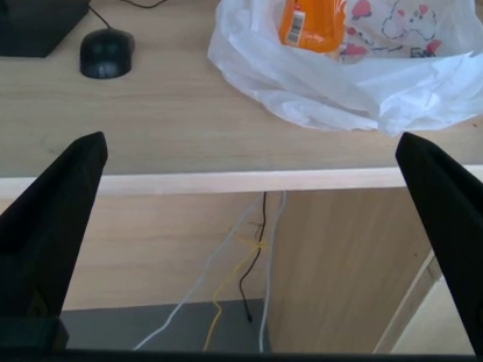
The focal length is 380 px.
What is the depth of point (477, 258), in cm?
9.0
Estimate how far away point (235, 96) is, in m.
0.358
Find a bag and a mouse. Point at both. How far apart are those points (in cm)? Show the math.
Bag: pixel (419, 75), depth: about 22.3 cm
Mouse: pixel (106, 49), depth: about 37.6 cm
Difference in the image plane: about 24.0 cm
Depth difference = 37.6 - 22.3 = 15.3 cm
Straight-line distance = sqrt(difference in the image plane^2 + depth difference^2) = sqrt(24.0^2 + 15.3^2) = 28.5 cm
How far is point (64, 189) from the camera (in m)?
0.100
